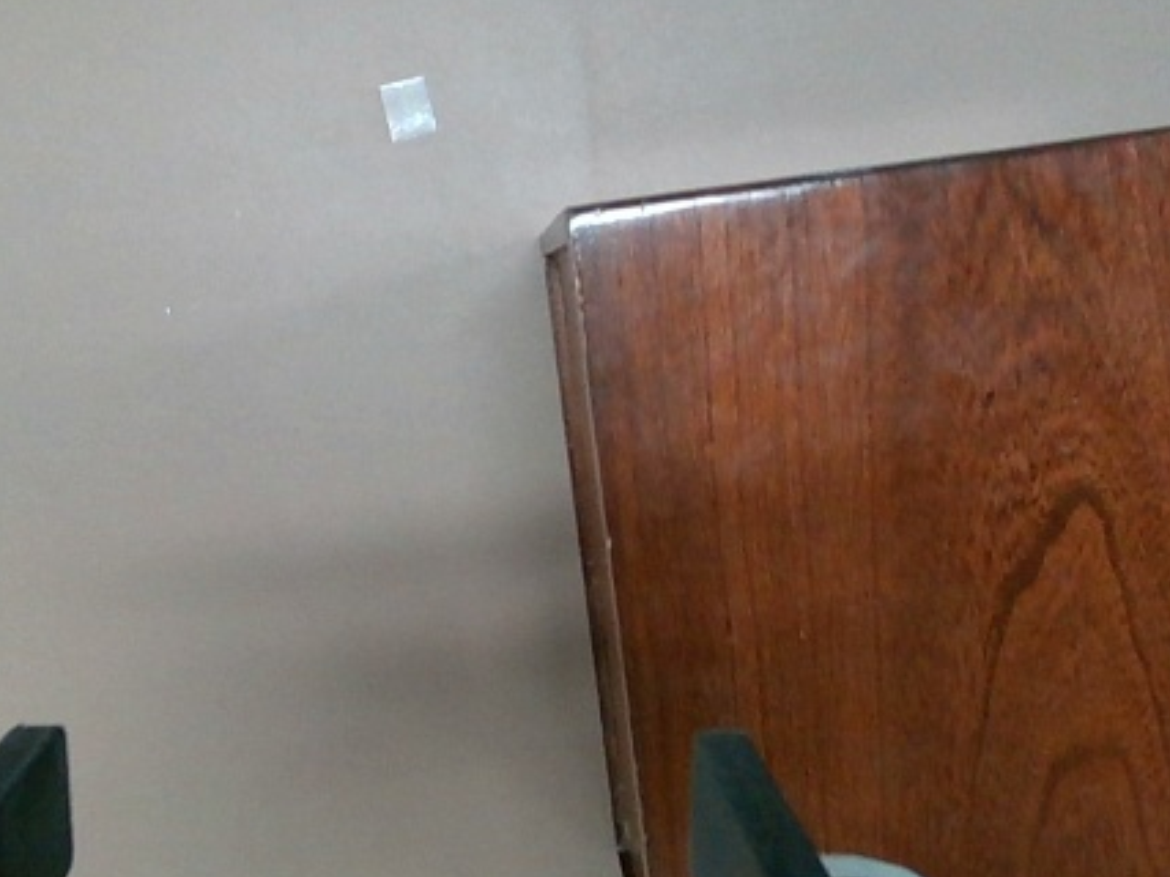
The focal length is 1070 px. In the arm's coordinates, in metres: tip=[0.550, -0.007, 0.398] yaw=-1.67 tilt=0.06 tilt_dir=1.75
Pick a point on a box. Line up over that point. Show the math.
Box: at (974, 527)
Spot straight below the gripper: (461, 411)
Error right in the picture ≈ 0.178 m
Error up in the picture ≈ -0.011 m
Picture right, in the arm's axes = (cos(yaw), sin(yaw)) = (cos(-1.67), sin(-1.67)) = (-0.099, -0.995)
Picture up, in the arm's axes = (-sin(yaw), cos(yaw)) = (0.995, -0.099)
Move = error right × picture right + error up × picture up = 0.178 × (-0.099, -0.995) + (-0.011) × (0.995, -0.099) = (-0.029, -0.176) m
New position = tip + move = (0.550, -0.007) + (-0.029, -0.176) = (0.521, -0.183) m
Distance to move = √((-0.029)² + (-0.176)²) = 0.178 m
Lined up already (within 0.02 m)? 0.178 ≥ 0.02, so no
